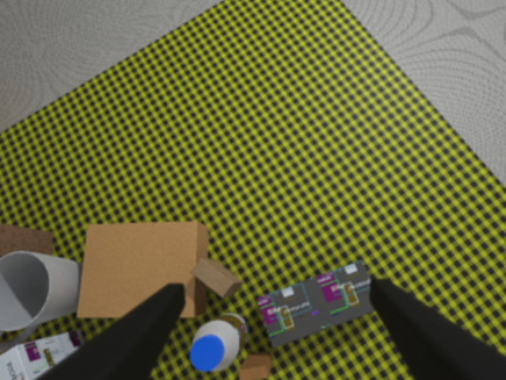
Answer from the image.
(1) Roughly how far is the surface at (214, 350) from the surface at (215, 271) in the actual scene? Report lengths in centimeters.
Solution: 8 cm.
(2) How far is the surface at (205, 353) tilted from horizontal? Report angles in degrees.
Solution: 0°.
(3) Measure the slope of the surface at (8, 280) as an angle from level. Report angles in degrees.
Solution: 85°.
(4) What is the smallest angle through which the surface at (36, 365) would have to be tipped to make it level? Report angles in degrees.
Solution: 90°.
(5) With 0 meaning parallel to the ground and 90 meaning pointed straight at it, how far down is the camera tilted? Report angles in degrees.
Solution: 72°.
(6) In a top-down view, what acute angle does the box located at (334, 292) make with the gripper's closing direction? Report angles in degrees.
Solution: 18°.
